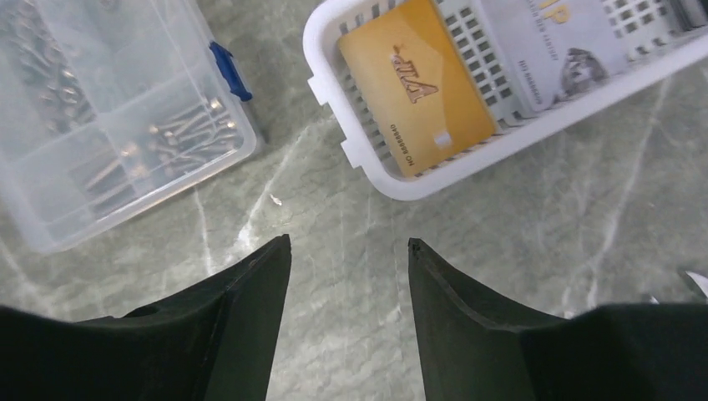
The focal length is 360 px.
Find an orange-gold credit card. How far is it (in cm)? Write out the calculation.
Position in the image: (423, 99)
Opposite edges: (370, 109), (461, 62)
Apparent size = √((461 − 370)² + (109 − 62)²) = 102 px
True size ≈ 5.6 cm
Depth = focal length × true size / apparent size = 360 × 5.6 / 102 = 19.8 cm
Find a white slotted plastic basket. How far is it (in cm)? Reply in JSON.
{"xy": [662, 52], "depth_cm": 18.3}
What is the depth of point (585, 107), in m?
0.17
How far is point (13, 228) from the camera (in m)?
0.24
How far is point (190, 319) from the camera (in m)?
0.07
